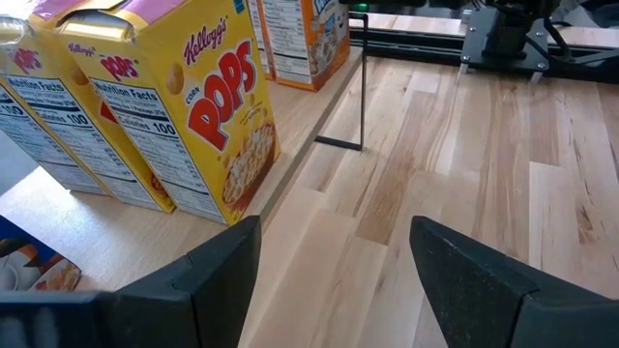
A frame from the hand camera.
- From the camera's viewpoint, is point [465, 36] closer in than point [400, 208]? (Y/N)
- N
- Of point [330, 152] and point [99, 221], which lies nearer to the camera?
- Point [99, 221]
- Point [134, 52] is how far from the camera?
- 10.9 centimeters
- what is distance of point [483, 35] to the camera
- 54.7 centimeters
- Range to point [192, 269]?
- 6.7 centimeters
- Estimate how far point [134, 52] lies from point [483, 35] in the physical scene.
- 60.6 centimeters
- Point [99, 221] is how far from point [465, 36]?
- 61.0 centimeters
